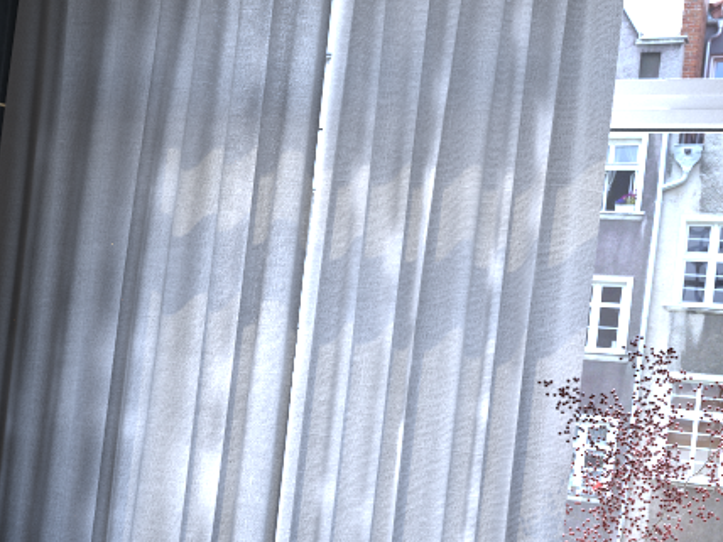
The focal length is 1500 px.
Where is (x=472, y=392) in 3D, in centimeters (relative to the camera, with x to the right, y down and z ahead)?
(23, 25, 312)

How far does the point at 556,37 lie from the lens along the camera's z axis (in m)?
3.22

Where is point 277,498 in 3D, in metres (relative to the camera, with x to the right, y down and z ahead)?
(-0.19, 0.51, 3.32)

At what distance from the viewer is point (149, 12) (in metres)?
3.75

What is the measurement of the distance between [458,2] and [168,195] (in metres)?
0.85

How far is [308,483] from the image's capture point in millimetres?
3270

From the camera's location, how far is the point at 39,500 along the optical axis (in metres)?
3.68

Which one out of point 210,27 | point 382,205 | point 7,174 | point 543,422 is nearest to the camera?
point 543,422

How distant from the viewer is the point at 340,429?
3309 millimetres

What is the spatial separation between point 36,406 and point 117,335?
0.98 ft

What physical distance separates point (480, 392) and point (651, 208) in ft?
2.12

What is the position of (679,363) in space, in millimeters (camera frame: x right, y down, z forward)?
(708, 209, 3373)

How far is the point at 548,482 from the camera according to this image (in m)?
3.06

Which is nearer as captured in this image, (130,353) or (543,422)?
(543,422)

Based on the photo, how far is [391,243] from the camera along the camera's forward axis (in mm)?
3296

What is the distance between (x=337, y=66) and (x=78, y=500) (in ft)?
3.98

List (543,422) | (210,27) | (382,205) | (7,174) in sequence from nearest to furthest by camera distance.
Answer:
(543,422)
(382,205)
(210,27)
(7,174)

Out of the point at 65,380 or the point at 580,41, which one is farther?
the point at 65,380

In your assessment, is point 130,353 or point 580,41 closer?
point 580,41

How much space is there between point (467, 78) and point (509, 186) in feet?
0.84

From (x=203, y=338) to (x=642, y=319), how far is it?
3.31ft

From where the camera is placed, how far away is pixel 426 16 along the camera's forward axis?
3357 millimetres

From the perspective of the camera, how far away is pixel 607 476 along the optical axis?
10.3 feet
